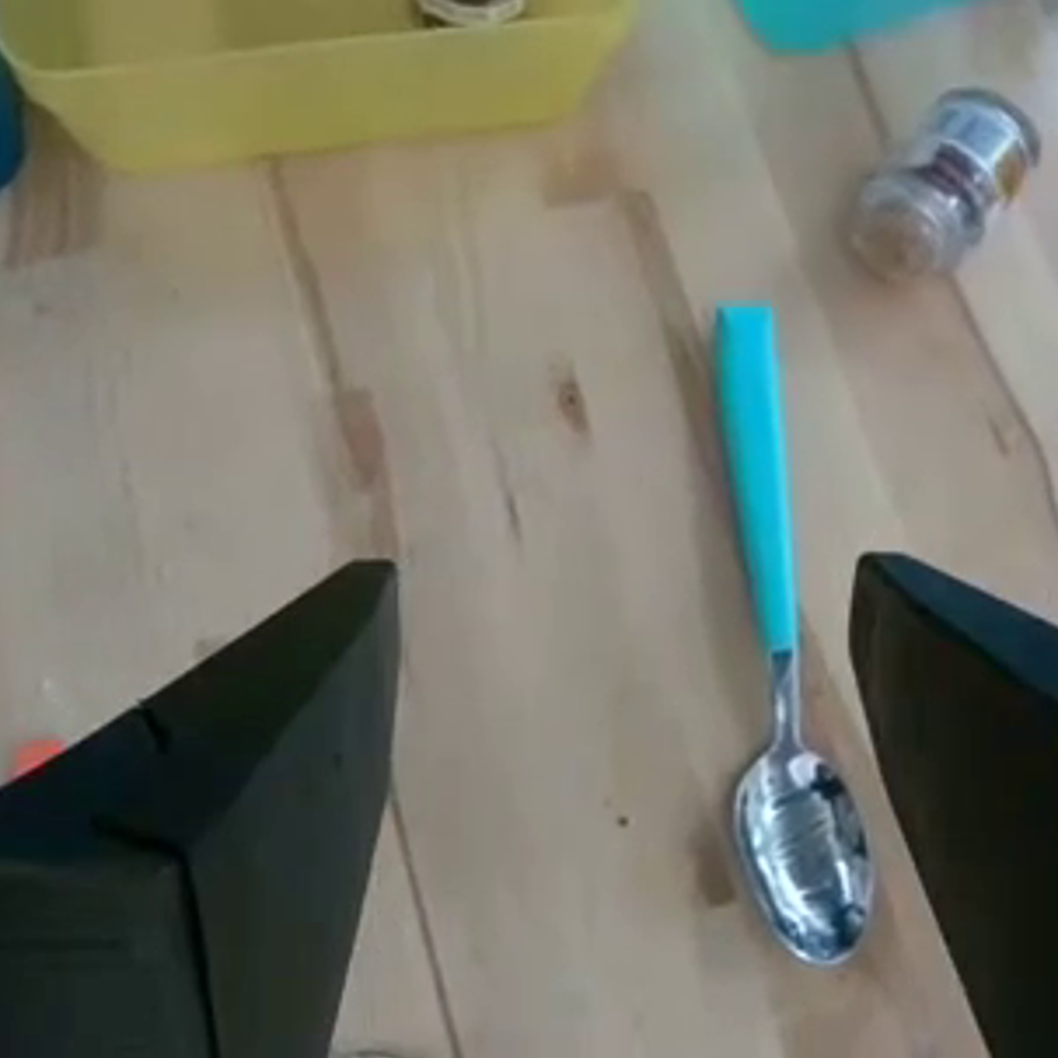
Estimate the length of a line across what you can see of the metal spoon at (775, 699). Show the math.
True size ≈ 16.9 cm
Edges: (719, 385), (824, 966)
Size in the image = sqrt((824 - 719)^2 + (966 - 385)^2) = 590 px
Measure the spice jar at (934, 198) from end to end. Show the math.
True size ≈ 6.9 cm
Edges: (873, 269), (1015, 106)
Size in the image = sqrt((1015 - 873)^2 + (269 - 106)^2) = 216 px
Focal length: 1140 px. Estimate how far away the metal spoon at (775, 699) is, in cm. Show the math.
Depth = focal length * true size / size in the image = 1140 * 16.9 / 590 = 32.7 cm
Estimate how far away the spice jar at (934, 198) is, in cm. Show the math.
Depth = focal length * true size / size in the image = 1140 * 6.9 / 216 = 36.4 cm
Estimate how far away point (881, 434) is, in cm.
37.2
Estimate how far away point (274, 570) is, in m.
0.334
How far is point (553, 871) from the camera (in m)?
0.319
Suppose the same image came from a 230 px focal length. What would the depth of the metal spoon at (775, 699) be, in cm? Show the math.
Depth = focal length * true size / size in the image = 230 * 16.9 / 590 = 6.6 cm
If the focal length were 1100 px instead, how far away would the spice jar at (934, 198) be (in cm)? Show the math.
Depth = focal length * true size / size in the image = 1100 * 6.9 / 216 = 35.1 cm
